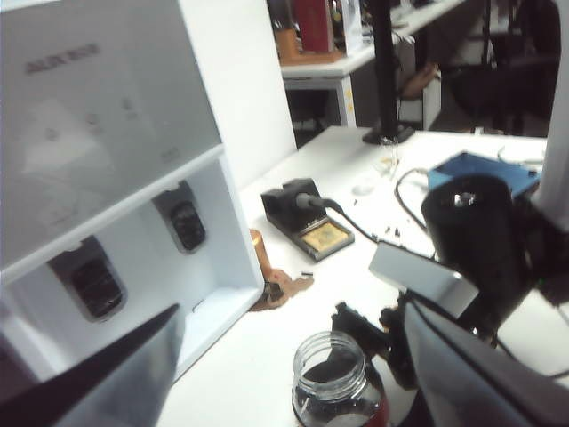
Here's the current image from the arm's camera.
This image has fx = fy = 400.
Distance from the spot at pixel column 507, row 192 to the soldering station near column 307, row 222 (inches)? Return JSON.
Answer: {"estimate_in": 14.6}
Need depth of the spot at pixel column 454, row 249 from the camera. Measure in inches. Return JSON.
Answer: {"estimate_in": 11.1}
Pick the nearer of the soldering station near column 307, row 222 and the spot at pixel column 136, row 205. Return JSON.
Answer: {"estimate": "spot at pixel column 136, row 205"}
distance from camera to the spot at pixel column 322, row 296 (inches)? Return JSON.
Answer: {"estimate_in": 20.1}
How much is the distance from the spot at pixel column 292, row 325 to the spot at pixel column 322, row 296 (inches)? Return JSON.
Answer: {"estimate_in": 2.2}
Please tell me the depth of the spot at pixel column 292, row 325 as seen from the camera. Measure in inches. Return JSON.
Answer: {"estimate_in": 18.9}
